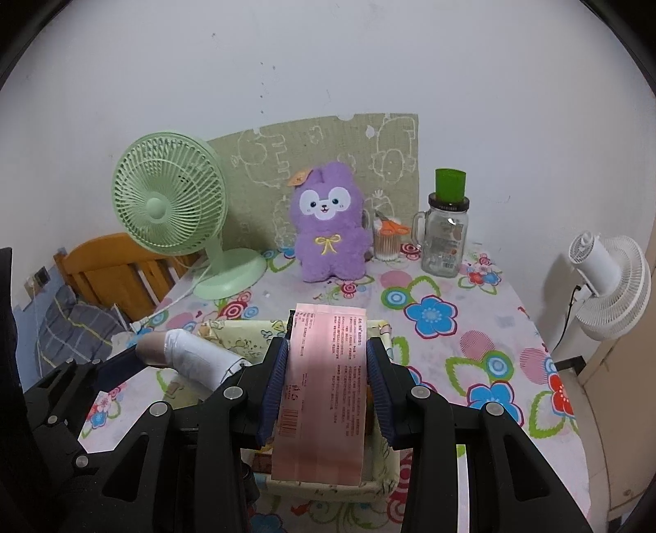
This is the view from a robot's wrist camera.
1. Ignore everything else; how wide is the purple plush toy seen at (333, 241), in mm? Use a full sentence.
The real width of the purple plush toy seen at (333, 241) is roughly 120 mm.
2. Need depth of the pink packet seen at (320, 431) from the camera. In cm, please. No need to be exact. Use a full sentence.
From where the picture was taken, the pink packet seen at (320, 431) is about 10 cm away.
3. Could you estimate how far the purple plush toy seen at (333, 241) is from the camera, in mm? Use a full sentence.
The purple plush toy seen at (333, 241) is at a depth of 426 mm.
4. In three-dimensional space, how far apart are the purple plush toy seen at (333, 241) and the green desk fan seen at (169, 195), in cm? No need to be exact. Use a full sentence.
Measured in 3D, the distance from the purple plush toy seen at (333, 241) to the green desk fan seen at (169, 195) is 28 cm.
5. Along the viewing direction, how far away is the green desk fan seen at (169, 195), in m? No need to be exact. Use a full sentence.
The camera sees the green desk fan seen at (169, 195) at a depth of 0.30 m.
